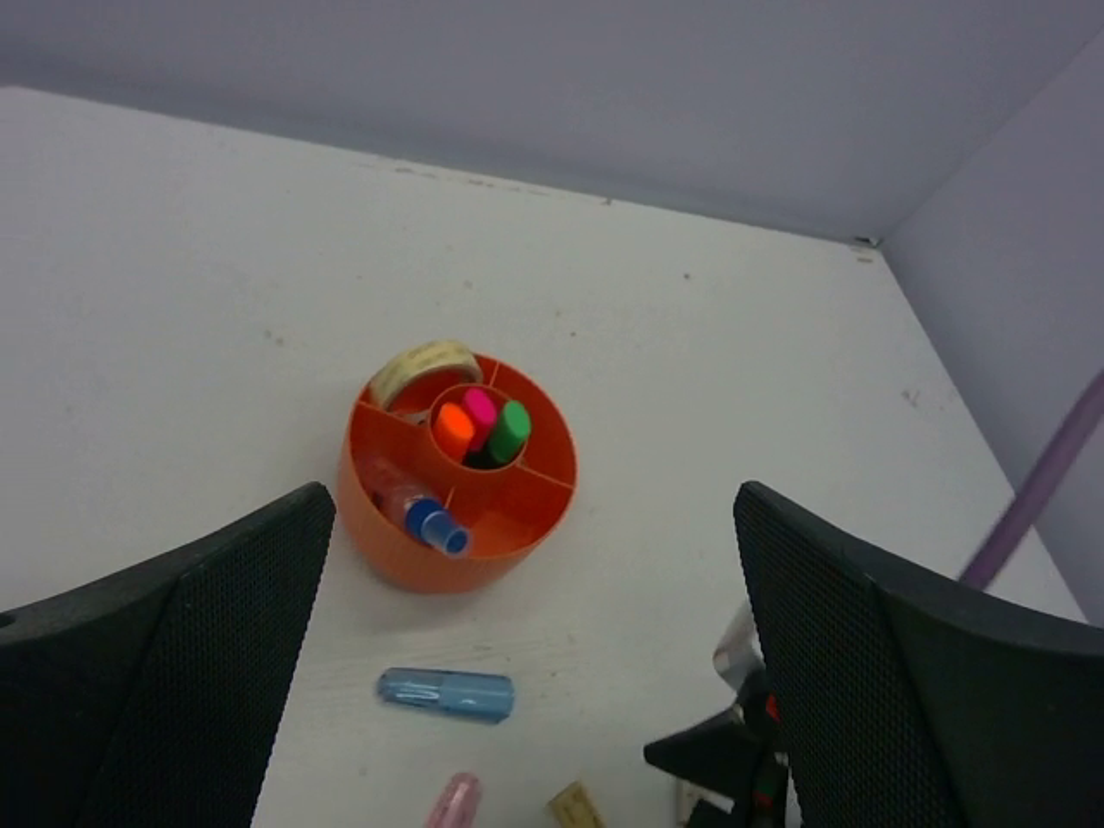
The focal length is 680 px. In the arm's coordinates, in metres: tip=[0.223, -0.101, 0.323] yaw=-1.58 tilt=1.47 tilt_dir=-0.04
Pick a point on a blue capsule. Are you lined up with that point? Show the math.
Blue capsule: at (445, 694)
Going straight down, the gripper lands at: (354, 761)
Error right in the picture ≈ 0.047 m
Error up in the picture ≈ 0.039 m
Picture right, in the arm's axes = (cos(yaw), sin(yaw)) = (cos(-1.58), sin(-1.58)) = (-0.009, -1.000)
Picture up, in the arm's axes = (-sin(yaw), cos(yaw)) = (1.000, -0.009)
Move = error right × picture right + error up × picture up = 0.047 × (-0.009, -1.000) + 0.039 × (1.000, -0.009) = (0.039, -0.047) m
Goal = tip + move = (0.223, -0.101) + (0.039, -0.047) = (0.262, -0.148) m
Length of the move = √(0.039² + (-0.047)²) = 0.061 m
Lined up (within 0.02 m)? 0.061 ≥ 0.02, so no
